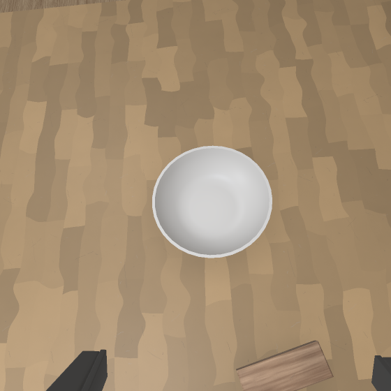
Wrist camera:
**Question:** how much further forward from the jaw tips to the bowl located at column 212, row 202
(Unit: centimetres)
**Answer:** 27.2 cm.

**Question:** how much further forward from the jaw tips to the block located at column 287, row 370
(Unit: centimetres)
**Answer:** 16.9 cm.

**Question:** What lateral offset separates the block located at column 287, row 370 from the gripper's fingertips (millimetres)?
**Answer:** 66 mm to the right.

